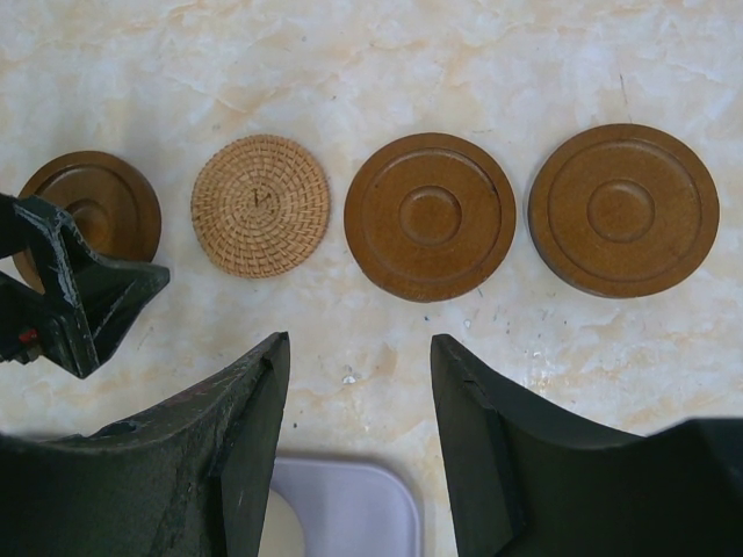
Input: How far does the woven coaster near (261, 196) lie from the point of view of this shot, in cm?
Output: It's roughly 30.8 centimetres from the lens.
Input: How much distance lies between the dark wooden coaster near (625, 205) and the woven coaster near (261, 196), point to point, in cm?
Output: I'd say 23.4 centimetres.
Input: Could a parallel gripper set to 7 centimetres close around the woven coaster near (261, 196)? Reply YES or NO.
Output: NO.
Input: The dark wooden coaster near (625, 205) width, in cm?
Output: I'd say 11.1 centimetres.
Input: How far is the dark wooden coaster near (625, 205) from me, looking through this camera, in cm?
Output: Estimated at 28.2 centimetres.
